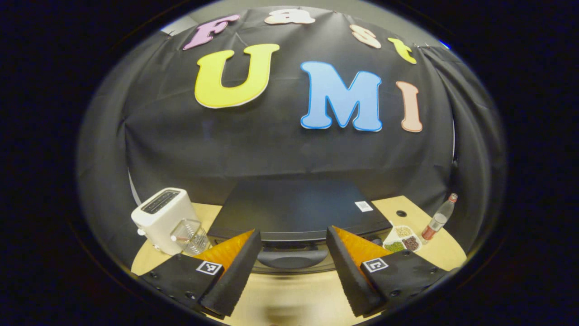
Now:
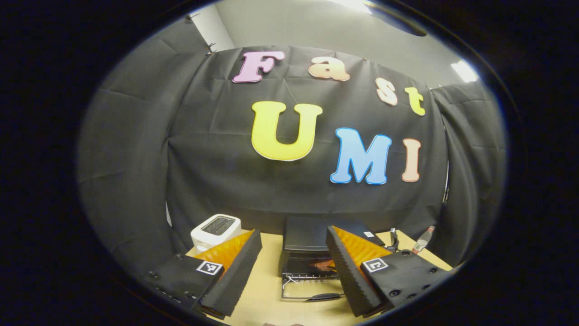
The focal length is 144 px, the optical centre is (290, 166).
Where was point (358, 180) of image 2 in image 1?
[342, 124]
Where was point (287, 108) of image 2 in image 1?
[236, 53]
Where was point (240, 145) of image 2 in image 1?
[185, 102]
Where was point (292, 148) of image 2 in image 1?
[241, 89]
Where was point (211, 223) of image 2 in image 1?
[154, 200]
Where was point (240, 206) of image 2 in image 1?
[192, 174]
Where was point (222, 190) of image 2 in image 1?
[174, 160]
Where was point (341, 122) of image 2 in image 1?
[308, 58]
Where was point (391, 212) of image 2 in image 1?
[393, 171]
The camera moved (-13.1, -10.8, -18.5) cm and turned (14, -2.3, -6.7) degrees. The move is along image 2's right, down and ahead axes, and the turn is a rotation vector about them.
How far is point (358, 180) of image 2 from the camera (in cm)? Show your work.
Same point in image 1: (342, 124)
Lens distortion: too large to triangulate
Depth by eye ≈ 71.8 cm
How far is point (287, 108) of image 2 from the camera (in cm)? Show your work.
Same point in image 1: (236, 53)
Lens distortion: too large to triangulate
Depth by eye ≈ 69.2 cm
